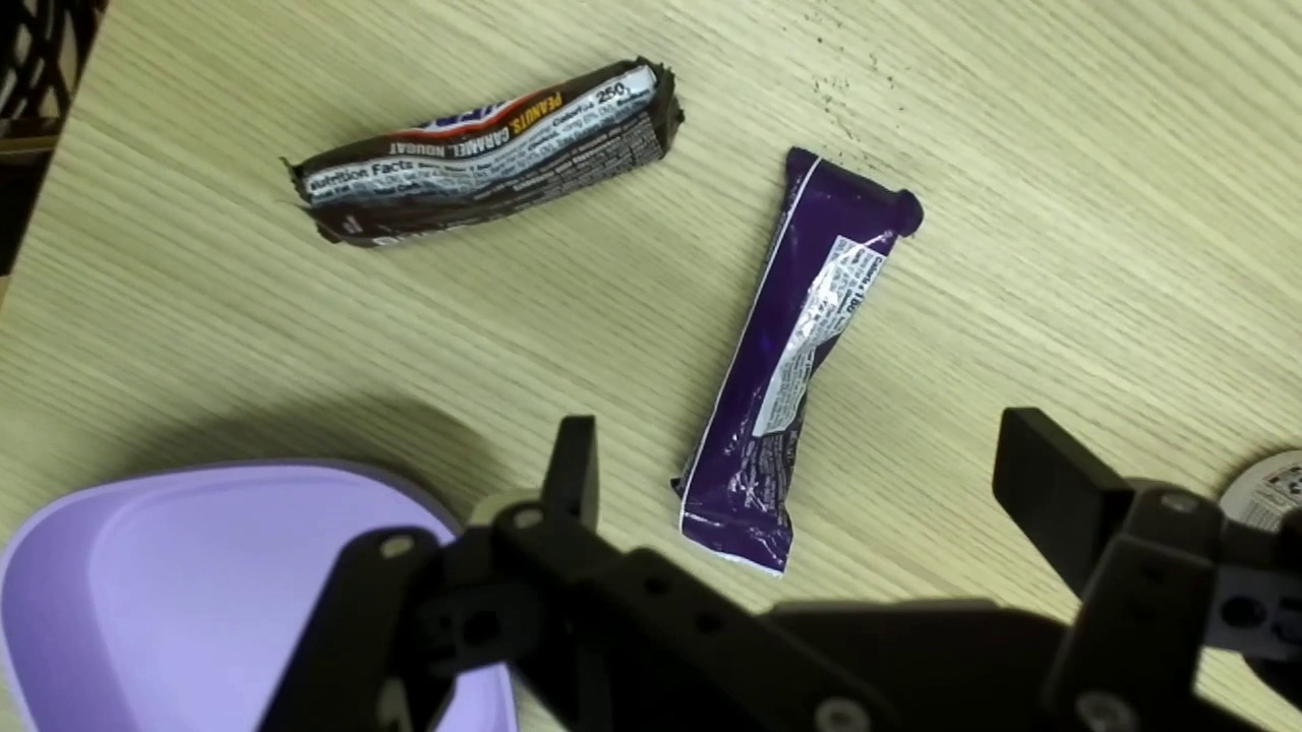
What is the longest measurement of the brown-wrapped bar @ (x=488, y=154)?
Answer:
121 mm
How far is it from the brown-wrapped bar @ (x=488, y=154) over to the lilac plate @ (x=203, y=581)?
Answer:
211 mm
